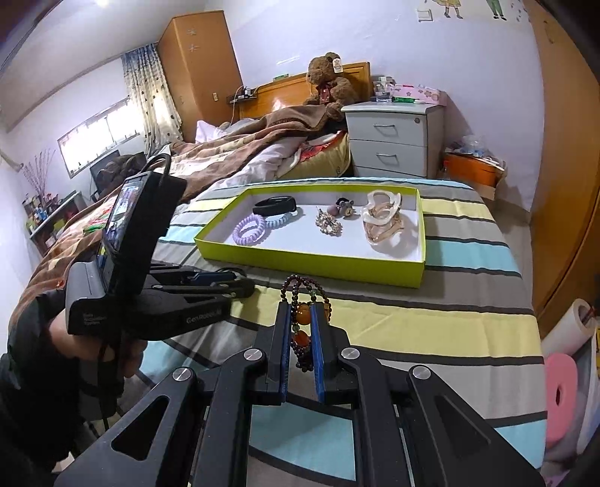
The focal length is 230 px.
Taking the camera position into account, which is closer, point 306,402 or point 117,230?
point 117,230

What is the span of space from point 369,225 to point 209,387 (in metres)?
0.21

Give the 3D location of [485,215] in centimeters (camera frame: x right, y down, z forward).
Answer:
(26.9, -5.2, 24.8)

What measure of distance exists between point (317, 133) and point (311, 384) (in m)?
1.13

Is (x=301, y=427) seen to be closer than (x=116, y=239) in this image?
No

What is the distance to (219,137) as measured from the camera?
1565 millimetres

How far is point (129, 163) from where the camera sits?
185.1cm

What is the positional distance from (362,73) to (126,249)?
4.863 feet

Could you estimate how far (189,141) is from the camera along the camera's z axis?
7.213 feet

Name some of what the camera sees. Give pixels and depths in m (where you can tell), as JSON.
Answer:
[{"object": "bracelet", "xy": [306, 321]}, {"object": "tray", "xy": [311, 264], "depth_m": 0.226}]

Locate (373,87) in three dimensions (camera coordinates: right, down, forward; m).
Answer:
(0.451, -0.989, 1.069)

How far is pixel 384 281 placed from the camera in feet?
0.67

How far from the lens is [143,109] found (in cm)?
181.8

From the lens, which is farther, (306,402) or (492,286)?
(492,286)

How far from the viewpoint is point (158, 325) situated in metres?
0.12

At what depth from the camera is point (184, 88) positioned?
1.69m

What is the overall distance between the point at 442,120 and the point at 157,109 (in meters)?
2.80

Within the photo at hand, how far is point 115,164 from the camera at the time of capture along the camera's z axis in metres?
1.76
